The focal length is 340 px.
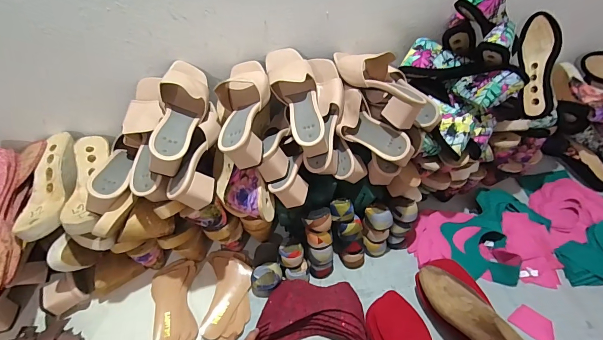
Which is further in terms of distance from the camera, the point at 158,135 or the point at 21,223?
the point at 21,223

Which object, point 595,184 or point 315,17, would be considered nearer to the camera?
point 315,17

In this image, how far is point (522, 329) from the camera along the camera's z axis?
0.636 metres

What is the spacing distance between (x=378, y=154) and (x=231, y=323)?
428 mm

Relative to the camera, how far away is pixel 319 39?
68.6 cm

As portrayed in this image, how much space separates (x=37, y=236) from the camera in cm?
57.3

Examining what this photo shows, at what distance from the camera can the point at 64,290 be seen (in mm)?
656

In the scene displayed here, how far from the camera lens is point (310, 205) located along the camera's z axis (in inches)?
26.76

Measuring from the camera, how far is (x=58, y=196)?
63.3 centimetres

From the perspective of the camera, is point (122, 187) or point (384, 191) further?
point (384, 191)

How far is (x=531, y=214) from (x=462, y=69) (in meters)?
0.377

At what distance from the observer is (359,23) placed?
0.687m

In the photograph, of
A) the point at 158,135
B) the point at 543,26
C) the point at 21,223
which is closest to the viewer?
the point at 158,135

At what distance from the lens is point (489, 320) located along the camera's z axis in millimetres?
507

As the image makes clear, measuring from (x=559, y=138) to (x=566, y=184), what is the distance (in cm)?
14.1

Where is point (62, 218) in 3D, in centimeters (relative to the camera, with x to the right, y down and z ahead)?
(-40.9, 8.3, 58.6)

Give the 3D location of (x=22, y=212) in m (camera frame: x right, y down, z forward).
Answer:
(-0.512, 0.077, 0.631)

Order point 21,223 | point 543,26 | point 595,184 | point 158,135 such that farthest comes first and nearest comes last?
point 595,184 → point 543,26 → point 21,223 → point 158,135

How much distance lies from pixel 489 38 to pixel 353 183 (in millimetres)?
378

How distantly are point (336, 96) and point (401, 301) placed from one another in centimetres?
40.3

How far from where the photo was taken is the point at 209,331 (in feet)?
2.102

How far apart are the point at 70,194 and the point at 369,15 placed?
2.219 feet

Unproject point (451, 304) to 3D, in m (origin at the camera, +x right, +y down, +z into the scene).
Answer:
(0.255, 0.227, 0.570)
